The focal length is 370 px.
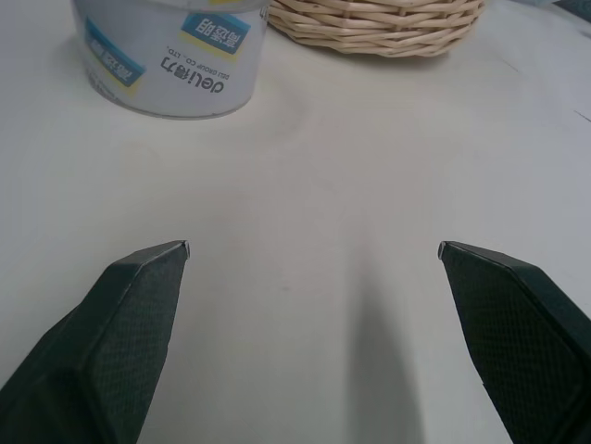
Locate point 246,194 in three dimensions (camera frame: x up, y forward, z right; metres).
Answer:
(0.011, 0.147, -0.020)

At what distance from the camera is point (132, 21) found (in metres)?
0.138

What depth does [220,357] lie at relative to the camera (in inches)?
3.86

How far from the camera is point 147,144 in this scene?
15.2 cm

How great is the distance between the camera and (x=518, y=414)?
67 mm

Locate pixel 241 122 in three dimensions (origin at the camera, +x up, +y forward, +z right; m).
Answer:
(0.049, 0.179, -0.027)

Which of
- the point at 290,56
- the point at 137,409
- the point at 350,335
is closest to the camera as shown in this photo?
the point at 137,409

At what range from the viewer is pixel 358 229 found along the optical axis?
0.147 meters

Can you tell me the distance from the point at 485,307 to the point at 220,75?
0.142 m

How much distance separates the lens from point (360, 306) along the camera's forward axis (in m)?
0.122

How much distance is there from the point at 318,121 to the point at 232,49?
5.9cm

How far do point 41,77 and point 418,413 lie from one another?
20.9 centimetres

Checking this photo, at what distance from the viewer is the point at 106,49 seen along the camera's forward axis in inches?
5.91

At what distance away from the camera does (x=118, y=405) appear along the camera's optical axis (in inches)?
2.37

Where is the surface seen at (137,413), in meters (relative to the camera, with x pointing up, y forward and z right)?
(-0.036, 0.067, -0.029)

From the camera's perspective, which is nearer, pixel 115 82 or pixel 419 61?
pixel 115 82

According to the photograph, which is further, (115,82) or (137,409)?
(115,82)

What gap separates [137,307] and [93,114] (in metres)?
0.124

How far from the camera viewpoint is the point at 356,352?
4.35 inches

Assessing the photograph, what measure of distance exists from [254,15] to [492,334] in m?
0.149

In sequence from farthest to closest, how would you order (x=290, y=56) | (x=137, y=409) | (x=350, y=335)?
(x=290, y=56), (x=350, y=335), (x=137, y=409)

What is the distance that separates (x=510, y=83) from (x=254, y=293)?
0.916 feet

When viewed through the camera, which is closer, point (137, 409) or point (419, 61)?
point (137, 409)
